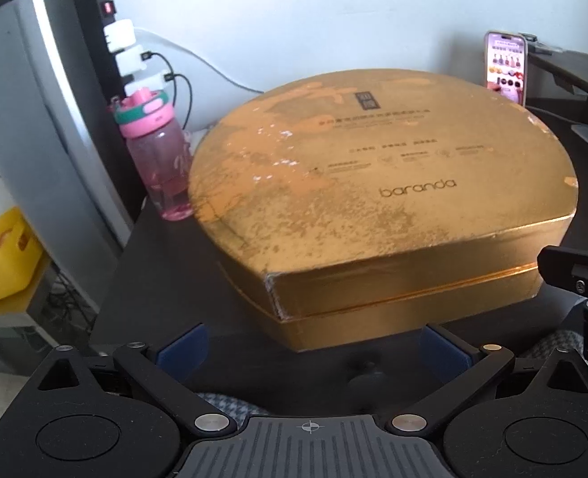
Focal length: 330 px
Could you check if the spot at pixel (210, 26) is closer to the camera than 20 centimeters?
No
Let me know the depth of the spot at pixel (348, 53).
54.7 centimeters
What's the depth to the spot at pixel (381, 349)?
30.6 centimeters
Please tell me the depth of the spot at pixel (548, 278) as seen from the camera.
12.1 centimeters
